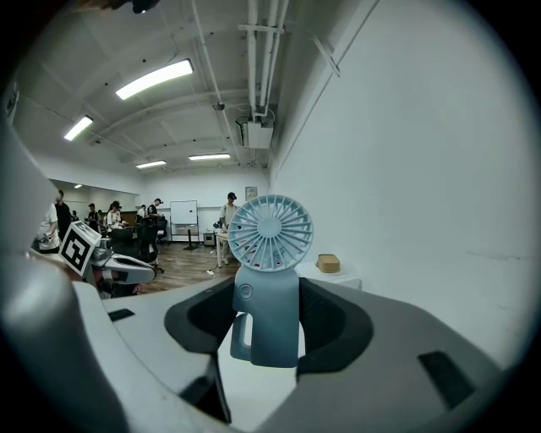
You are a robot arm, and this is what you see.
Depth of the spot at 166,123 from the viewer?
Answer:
2.38 m
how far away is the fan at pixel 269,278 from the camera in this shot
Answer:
0.09 m
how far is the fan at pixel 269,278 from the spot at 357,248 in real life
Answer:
0.72 m
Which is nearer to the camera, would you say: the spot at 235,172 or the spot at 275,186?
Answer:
The spot at 275,186
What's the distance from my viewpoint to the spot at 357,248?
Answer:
0.60 m
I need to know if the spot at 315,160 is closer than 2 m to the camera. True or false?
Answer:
True
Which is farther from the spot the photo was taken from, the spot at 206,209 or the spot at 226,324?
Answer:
The spot at 206,209
